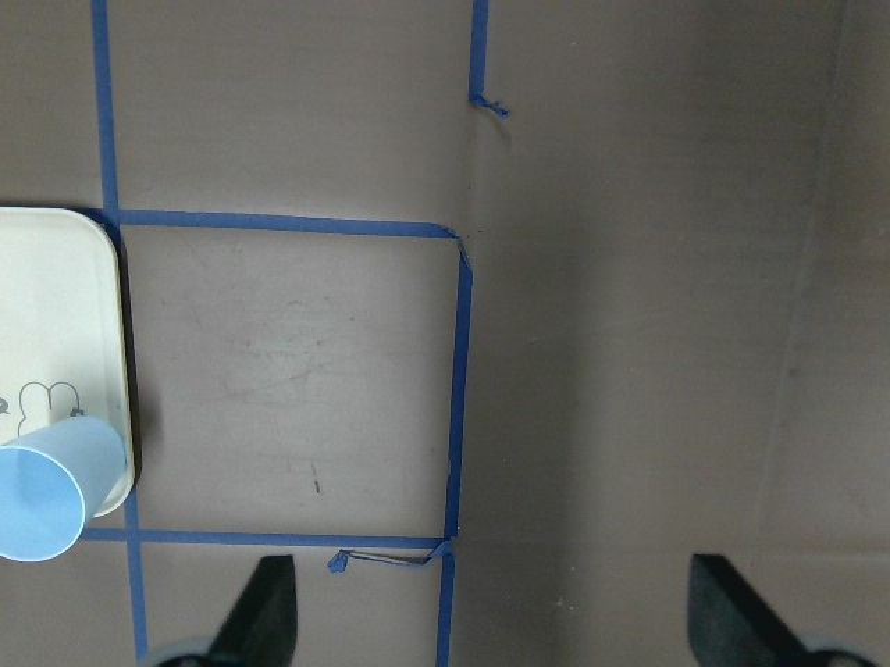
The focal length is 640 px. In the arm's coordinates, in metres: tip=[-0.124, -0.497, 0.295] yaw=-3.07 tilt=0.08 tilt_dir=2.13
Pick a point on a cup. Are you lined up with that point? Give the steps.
Cup: pixel (47, 482)
Going straight down, the gripper lands at: (452, 337)
Error right in the picture ≈ -0.286 m
Error up in the picture ≈ -0.093 m
Picture right, in the arm's axes = (cos(yaw), sin(yaw)) = (cos(-3.07), sin(-3.07)) = (-0.997, -0.072)
Picture up, in the arm's axes = (-sin(yaw), cos(yaw)) = (0.072, -0.997)
Move = error right × picture right + error up × picture up = -0.286 × (-0.997, -0.072) + (-0.093) × (0.072, -0.997) = (0.278, 0.113) m
Target = tip + move = (-0.124, -0.497) + (0.278, 0.113) = (0.154, -0.384) m
Length of the move = √(0.278² + 0.113²) = 0.300 m
Lined up (within 0.02 m)? 0.300 ≥ 0.02, so no
